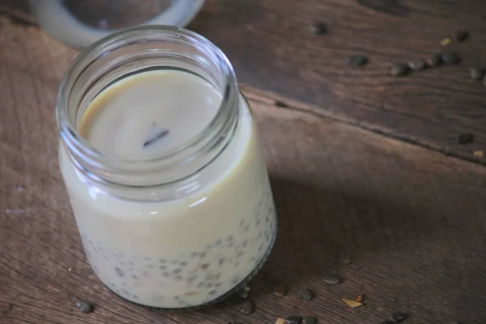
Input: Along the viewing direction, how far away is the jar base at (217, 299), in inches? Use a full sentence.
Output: In camera coordinates, the jar base at (217, 299) has a depth of 16.7 in.
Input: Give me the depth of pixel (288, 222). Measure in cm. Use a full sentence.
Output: Pixel (288, 222) lies at roughly 45.0 cm from the camera.
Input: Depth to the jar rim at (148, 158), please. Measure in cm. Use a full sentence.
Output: Measured from the camera, the jar rim at (148, 158) is 36.3 cm away.
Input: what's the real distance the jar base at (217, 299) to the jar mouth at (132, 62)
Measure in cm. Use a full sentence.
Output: Taking depth into account, the jar base at (217, 299) and the jar mouth at (132, 62) are 9.6 cm apart.
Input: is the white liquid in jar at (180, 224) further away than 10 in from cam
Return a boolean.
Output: true
